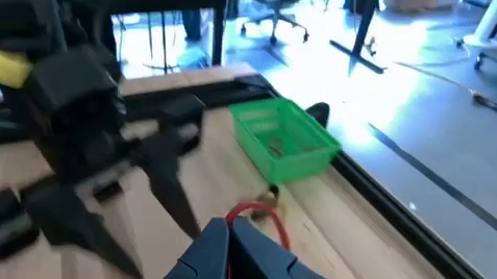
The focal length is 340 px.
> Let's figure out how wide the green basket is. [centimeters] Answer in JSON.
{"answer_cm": 16.0}
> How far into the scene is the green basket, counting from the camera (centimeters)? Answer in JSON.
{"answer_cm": 55.7}
